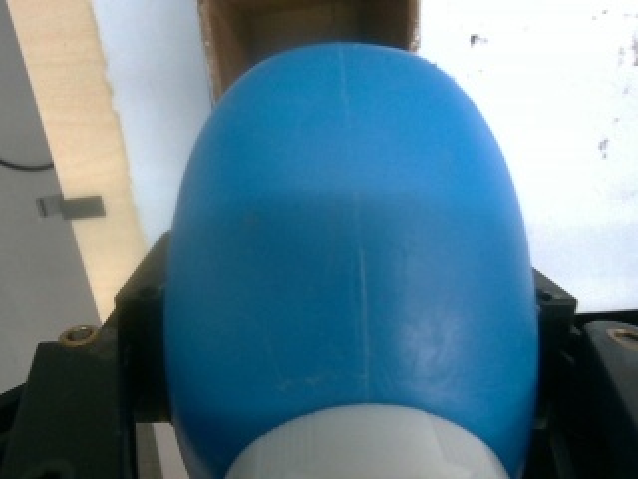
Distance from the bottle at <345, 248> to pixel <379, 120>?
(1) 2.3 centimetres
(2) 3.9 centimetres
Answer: 1
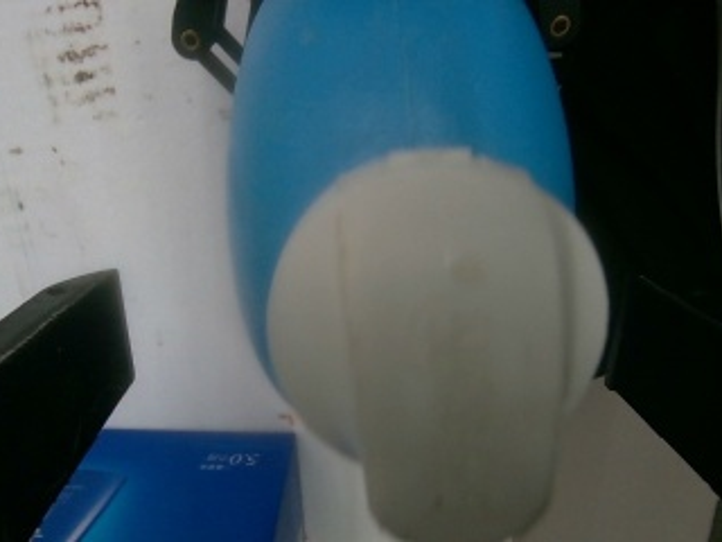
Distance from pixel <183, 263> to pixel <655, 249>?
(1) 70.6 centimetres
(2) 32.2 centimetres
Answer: 2
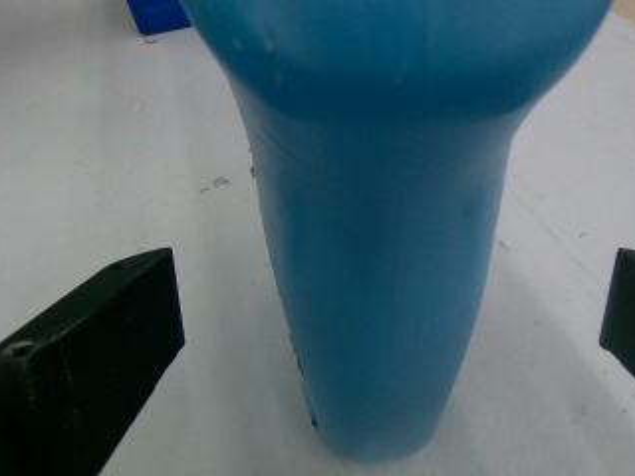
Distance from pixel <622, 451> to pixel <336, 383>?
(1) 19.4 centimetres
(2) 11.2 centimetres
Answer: 2
